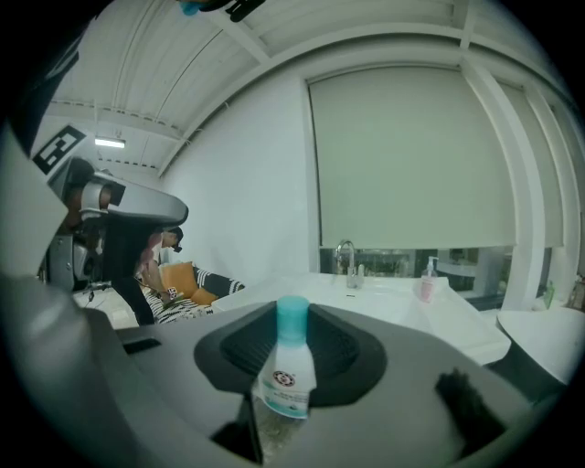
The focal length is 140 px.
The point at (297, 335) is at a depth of 4 inches.
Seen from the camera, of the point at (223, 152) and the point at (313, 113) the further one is the point at (223, 152).
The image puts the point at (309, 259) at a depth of 32 inches.
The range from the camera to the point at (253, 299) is 24 inches.
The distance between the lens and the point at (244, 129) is 41 inches.
